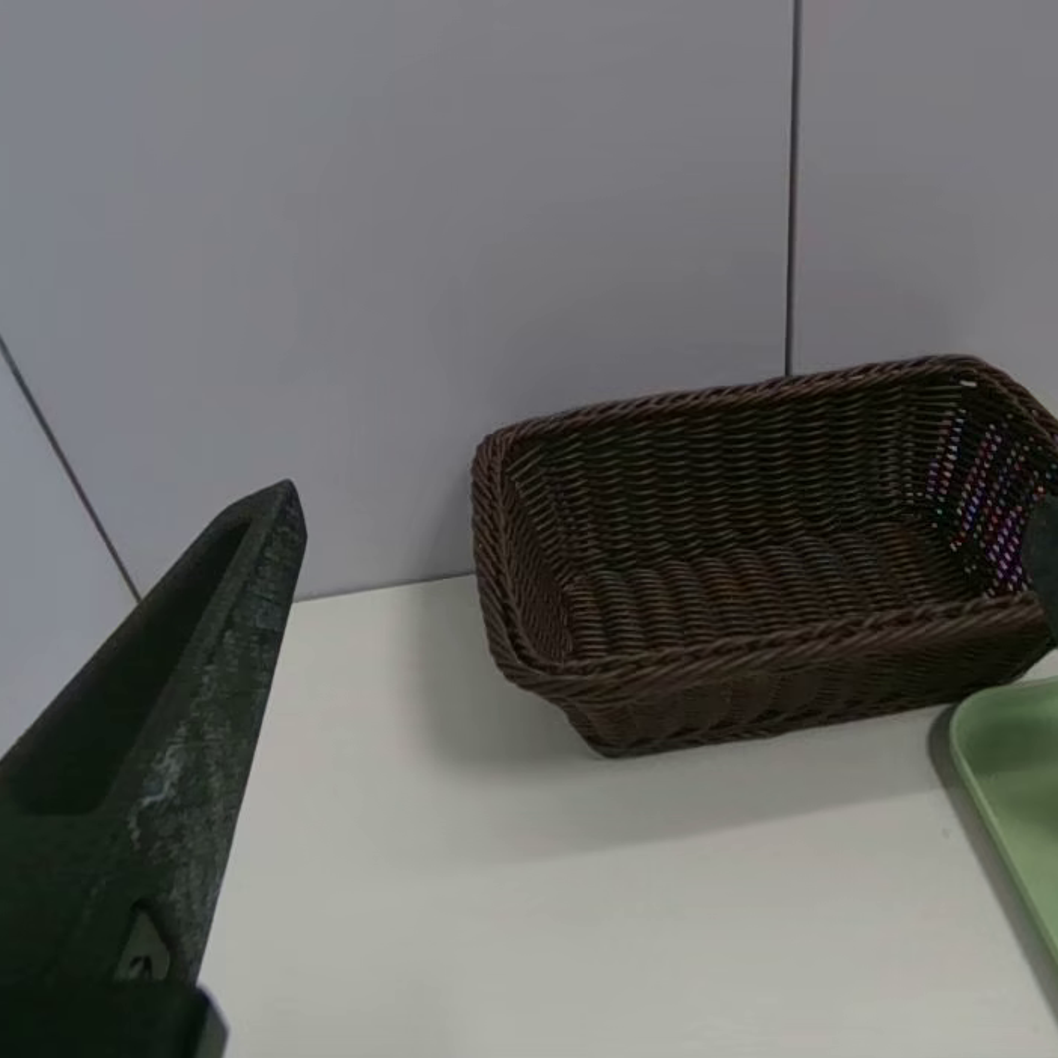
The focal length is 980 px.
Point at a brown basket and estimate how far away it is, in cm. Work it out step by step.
Pixel: (745, 540)
Endpoints: (782, 379), (832, 721)
Apparent span = sqrt((832 - 782)^2 + (721 - 379)^2) = 346 px
Physical span: about 18.7 cm
Distance = focal length * physical span / apparent span = 980 * 18.7 / 346 = 53.0 cm
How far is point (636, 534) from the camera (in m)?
0.570
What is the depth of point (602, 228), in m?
0.485
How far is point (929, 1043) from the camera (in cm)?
36.6
